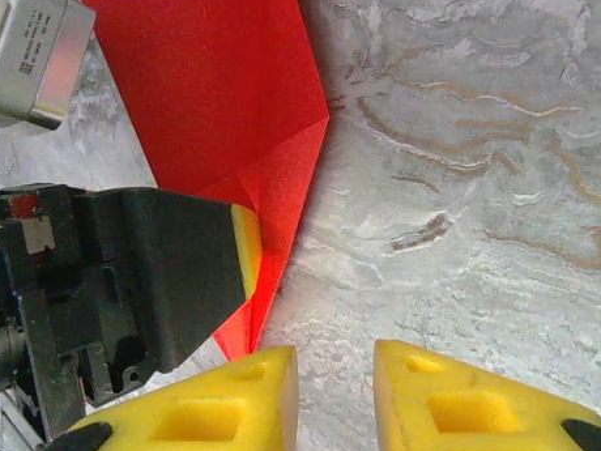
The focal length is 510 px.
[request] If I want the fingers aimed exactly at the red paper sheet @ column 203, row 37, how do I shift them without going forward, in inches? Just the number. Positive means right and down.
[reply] (-1.9, -1.4)
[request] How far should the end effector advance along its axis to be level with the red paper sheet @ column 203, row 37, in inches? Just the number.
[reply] 5.1
